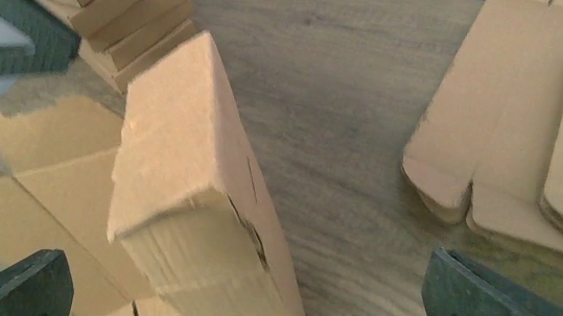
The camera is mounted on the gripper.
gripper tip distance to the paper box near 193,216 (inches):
1.4
